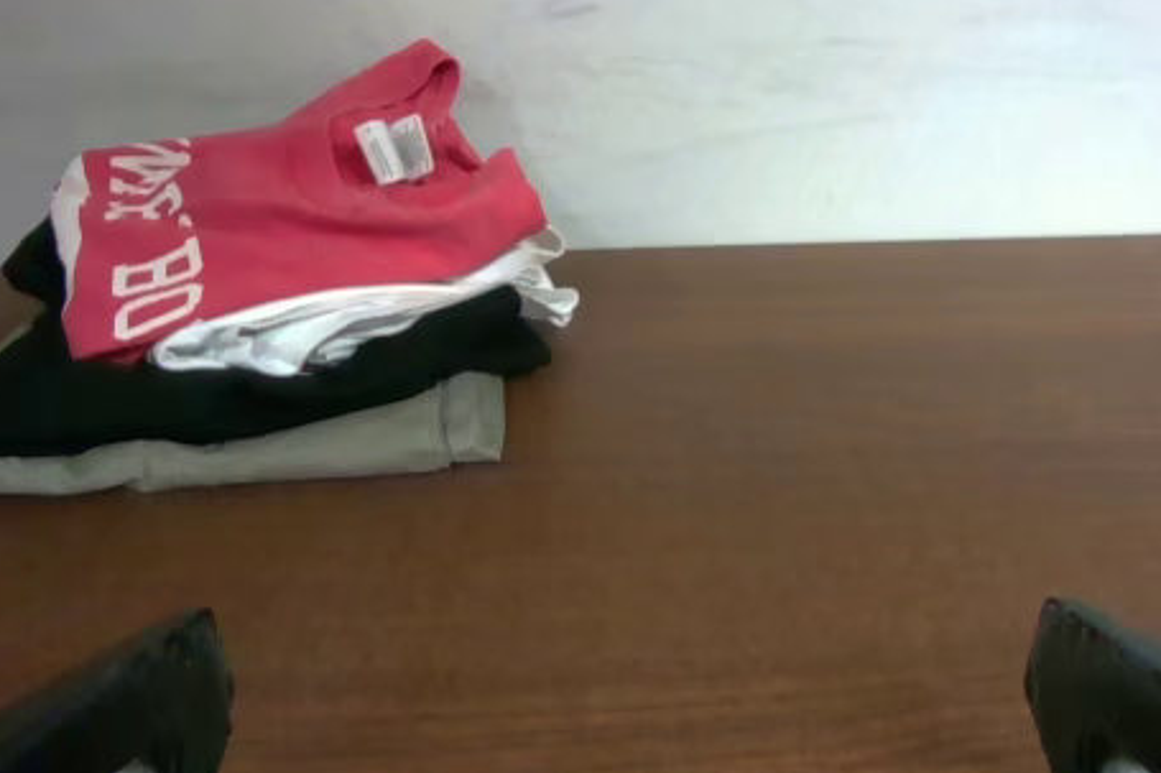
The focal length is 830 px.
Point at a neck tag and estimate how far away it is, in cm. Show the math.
Pixel: (381, 146)
Edges: (366, 159), (427, 140)
Apparent span = sqrt((427 - 366)^2 + (159 - 140)^2) = 64 px
True span: about 3.4 cm
Depth = focal length * true span / apparent span = 830 * 3.4 / 64 = 44.1 cm
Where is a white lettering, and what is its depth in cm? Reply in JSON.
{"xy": [174, 264], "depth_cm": 39.1}
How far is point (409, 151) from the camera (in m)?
0.447
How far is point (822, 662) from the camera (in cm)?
29.8
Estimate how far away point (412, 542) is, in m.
0.357
